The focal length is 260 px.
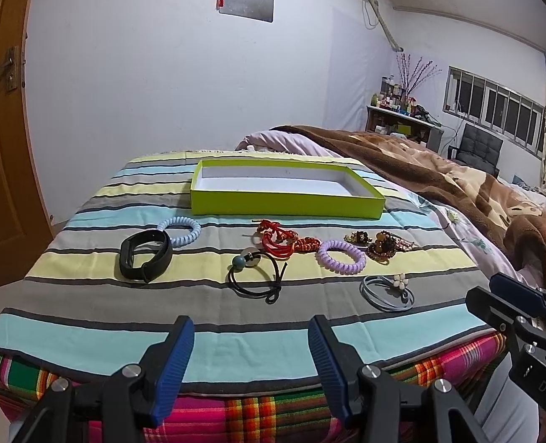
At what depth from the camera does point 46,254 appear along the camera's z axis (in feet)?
0.703

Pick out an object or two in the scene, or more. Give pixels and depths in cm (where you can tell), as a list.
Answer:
- empty lime-green box (287, 208): 33.9 cm
- teal bead (238, 261): 23.9 cm
- plaid sheet (254, 427): 11.7 cm
- pale blue spiral tie (194, 231)
- black wristband (144, 255)
- striped cloth (85, 330): 14.6 cm

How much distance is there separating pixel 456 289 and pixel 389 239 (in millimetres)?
106

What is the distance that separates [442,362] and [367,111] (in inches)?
105.40

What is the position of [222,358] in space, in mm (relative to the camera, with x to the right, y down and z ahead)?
(-33, 90, 151)

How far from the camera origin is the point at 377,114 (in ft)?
7.791

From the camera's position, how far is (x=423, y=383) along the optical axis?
14.4 centimetres

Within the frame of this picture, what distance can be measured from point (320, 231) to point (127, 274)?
22.5 centimetres

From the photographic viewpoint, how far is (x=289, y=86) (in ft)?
5.458

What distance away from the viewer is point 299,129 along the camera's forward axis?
35.70 inches

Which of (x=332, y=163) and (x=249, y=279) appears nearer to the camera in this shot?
(x=249, y=279)

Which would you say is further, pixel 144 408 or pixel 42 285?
pixel 42 285

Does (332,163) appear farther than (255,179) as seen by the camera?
Yes

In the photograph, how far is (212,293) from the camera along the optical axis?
20.6 cm

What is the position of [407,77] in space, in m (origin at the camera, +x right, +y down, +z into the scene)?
(1.479, -1.612, 2.219)

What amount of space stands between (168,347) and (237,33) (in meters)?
1.686

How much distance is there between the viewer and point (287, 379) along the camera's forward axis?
141 millimetres

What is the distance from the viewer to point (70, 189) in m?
1.048
